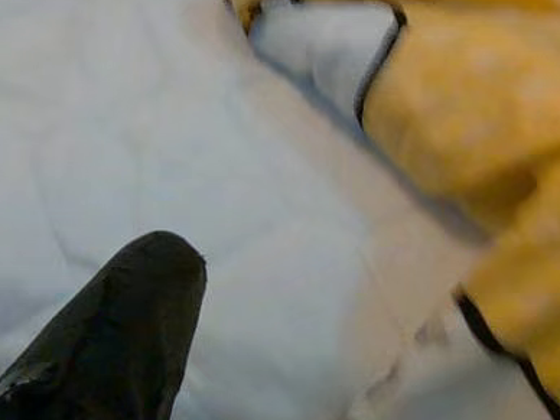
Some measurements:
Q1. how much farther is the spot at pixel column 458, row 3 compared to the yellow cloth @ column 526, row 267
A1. 0.091 metres

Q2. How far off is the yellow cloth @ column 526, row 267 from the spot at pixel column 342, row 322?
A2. 0.098 metres

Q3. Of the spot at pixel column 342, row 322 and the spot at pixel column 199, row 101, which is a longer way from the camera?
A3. the spot at pixel column 199, row 101

